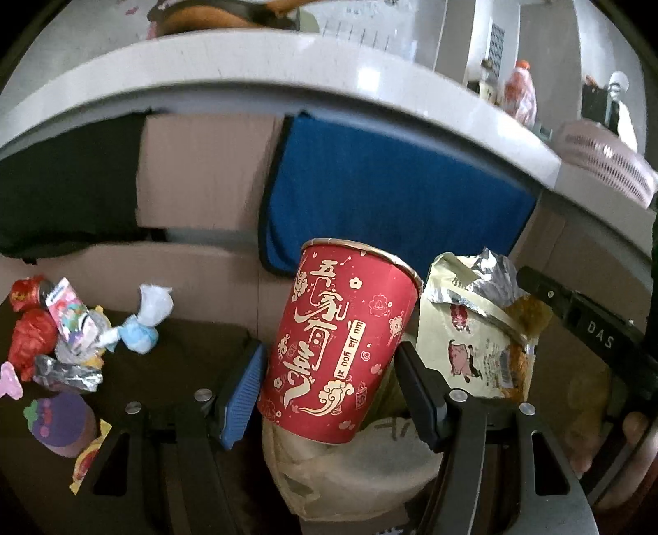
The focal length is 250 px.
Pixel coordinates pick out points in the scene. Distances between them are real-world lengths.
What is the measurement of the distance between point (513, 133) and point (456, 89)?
98mm

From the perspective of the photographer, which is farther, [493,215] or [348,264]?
[493,215]

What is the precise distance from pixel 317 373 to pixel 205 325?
288 millimetres

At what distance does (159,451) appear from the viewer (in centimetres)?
5.5

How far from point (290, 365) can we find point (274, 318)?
10.13 inches

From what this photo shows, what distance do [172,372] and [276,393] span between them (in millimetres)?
235

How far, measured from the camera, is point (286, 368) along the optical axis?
0.091 meters

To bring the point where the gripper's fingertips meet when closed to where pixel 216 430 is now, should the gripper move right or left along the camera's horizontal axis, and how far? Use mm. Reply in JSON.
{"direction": "left", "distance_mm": 33}

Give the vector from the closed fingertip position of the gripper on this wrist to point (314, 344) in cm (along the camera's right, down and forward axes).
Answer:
(-0.5, -1.1, -4.3)

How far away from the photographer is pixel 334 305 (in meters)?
0.089

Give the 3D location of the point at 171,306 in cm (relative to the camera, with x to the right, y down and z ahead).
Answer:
(-20.0, 3.6, 27.4)

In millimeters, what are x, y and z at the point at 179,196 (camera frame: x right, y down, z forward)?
(-160, -87, 226)

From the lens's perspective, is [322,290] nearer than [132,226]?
Yes

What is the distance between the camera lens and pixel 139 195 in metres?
0.212

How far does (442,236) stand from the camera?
0.295 m

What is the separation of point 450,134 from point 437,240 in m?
0.134

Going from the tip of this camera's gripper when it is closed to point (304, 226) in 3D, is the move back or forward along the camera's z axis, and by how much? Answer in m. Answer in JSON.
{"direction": "forward", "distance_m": 0.131}

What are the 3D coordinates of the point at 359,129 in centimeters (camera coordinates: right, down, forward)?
(2.9, -14.5, 21.6)

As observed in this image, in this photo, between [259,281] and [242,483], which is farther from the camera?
[259,281]

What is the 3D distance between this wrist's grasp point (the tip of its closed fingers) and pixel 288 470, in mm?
161

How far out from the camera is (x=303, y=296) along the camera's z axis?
0.095 metres

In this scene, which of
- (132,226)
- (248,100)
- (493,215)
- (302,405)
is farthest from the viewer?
(493,215)

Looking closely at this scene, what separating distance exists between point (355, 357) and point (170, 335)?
0.991ft

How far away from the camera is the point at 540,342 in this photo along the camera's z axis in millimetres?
289

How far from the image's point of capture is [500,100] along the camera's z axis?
40.0cm

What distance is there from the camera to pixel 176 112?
0.587ft

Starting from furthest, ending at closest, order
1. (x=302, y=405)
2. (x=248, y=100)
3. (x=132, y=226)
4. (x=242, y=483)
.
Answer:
1. (x=132, y=226)
2. (x=248, y=100)
3. (x=242, y=483)
4. (x=302, y=405)
